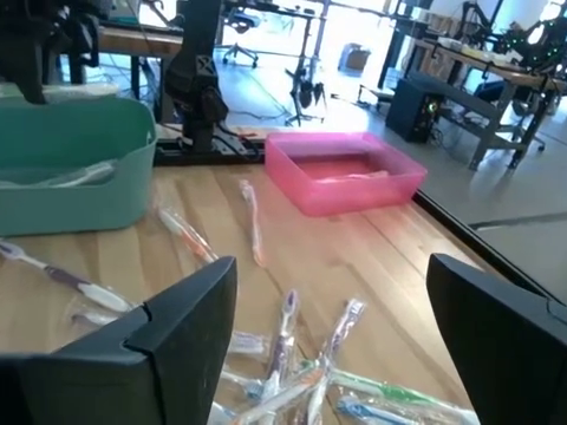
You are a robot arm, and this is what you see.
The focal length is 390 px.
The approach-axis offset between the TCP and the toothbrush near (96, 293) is 23.8 centimeters.
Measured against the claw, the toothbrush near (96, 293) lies left.
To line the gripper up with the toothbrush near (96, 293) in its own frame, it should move 22.4 centimeters left and 16.1 centimeters down.
